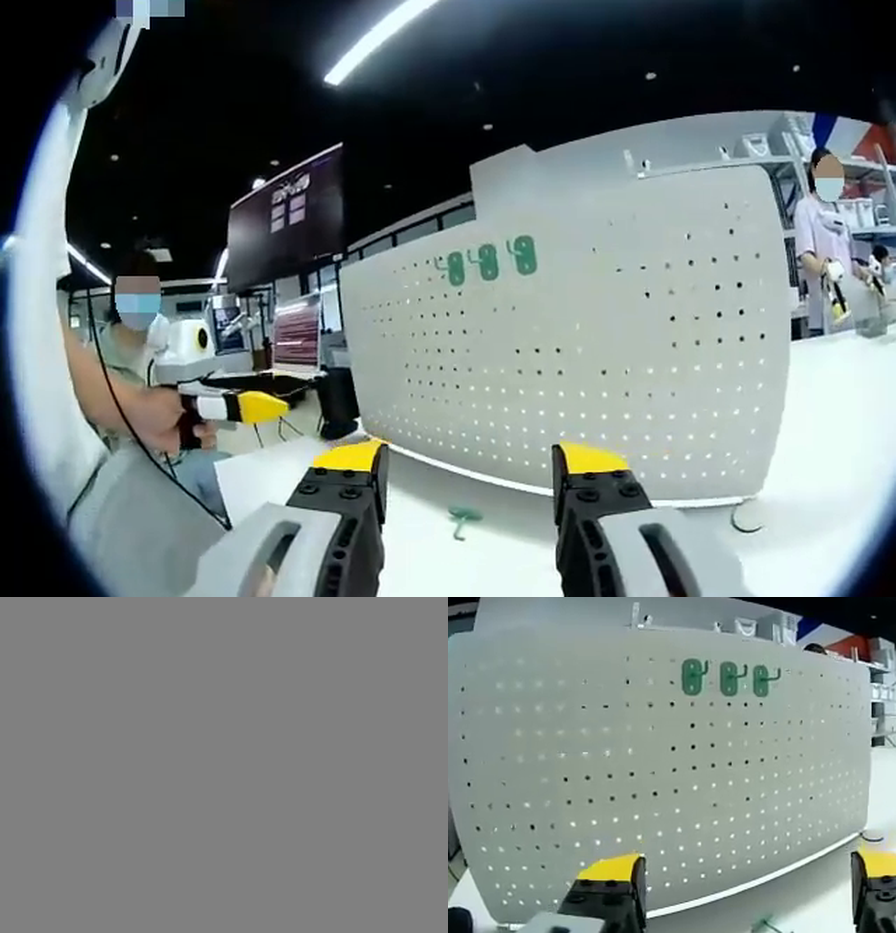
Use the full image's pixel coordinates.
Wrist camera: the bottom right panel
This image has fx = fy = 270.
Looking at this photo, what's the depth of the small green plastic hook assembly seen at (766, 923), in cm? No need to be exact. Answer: ~30 centimeters.
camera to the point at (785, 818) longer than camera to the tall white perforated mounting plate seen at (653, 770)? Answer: Yes.
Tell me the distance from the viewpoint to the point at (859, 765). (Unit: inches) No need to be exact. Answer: ~17 inches.
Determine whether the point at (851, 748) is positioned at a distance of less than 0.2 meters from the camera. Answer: No.
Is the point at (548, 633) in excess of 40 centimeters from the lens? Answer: No.
